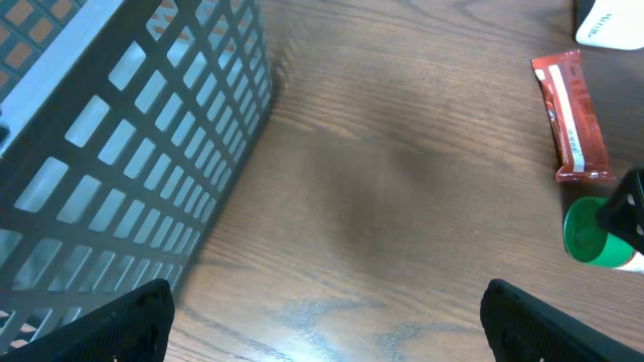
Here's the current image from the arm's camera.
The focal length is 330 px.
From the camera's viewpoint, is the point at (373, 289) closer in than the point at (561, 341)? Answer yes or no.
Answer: No
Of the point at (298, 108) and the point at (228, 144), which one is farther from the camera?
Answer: The point at (298, 108) is further away.
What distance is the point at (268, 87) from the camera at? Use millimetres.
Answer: Around 367 mm.
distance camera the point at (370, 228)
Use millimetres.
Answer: I'd say 367 mm.
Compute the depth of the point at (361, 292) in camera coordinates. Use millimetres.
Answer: It's 345 mm away.
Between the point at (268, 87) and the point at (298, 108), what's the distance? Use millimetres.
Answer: Straight line: 69 mm.
